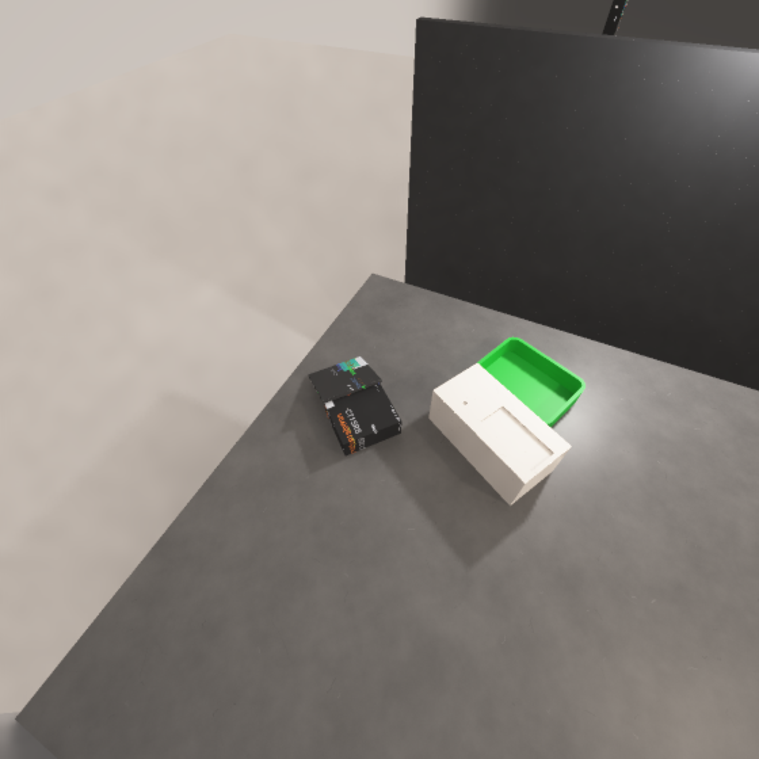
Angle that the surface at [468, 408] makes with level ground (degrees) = 1
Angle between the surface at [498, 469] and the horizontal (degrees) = 90
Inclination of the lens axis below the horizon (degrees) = 53
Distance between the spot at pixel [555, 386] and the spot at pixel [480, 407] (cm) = 19
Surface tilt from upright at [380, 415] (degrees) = 90
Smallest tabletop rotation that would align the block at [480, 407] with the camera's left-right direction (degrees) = 55
